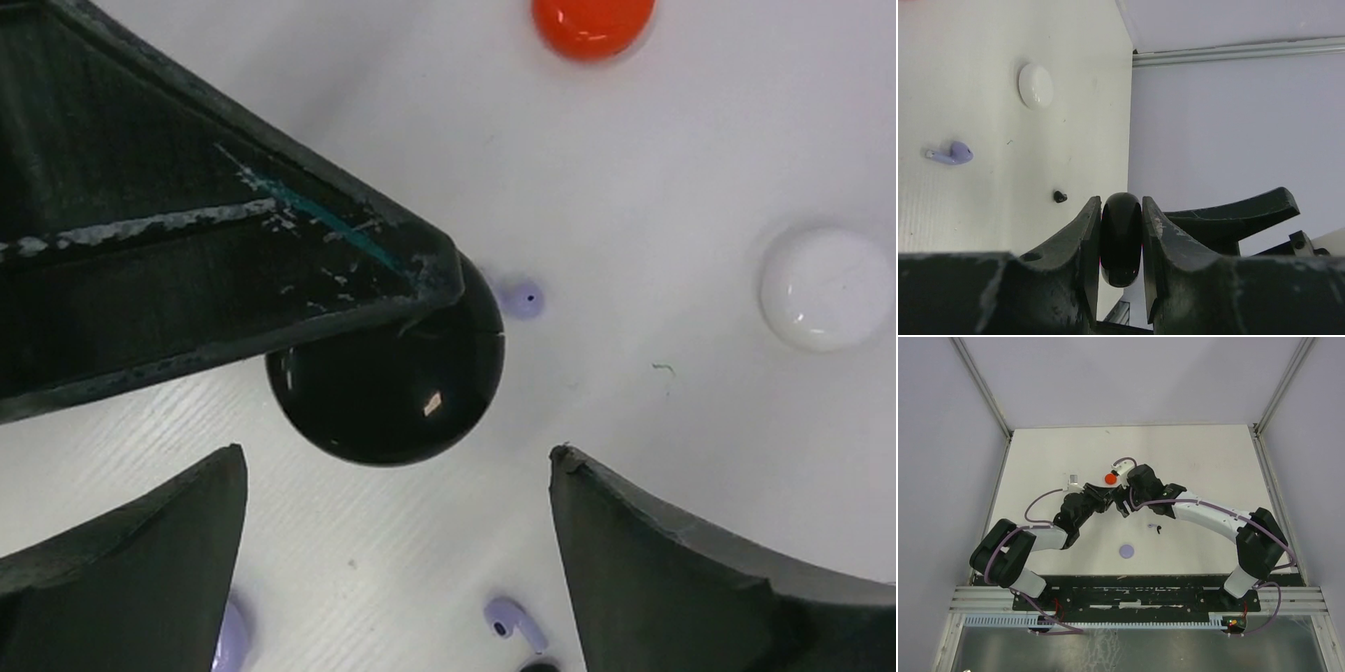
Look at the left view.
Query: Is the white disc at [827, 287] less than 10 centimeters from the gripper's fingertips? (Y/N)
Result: N.
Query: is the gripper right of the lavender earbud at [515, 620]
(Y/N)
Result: N.
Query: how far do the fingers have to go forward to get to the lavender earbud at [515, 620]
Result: Approx. 1.0 centimeters.
